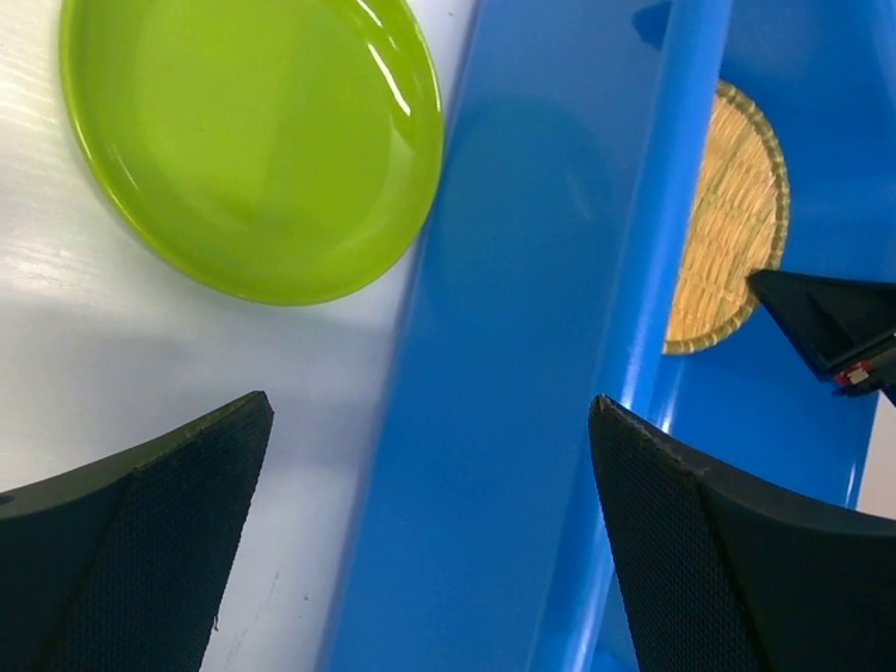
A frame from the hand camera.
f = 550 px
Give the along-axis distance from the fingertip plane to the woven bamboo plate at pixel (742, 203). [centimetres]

22.3 centimetres

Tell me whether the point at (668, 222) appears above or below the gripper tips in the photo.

Above

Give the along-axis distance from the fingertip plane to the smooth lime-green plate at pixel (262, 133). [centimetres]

11.6 centimetres

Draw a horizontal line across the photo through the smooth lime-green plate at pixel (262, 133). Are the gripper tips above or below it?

Below

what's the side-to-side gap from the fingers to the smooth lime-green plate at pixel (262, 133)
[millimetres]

Left by 68 millimetres

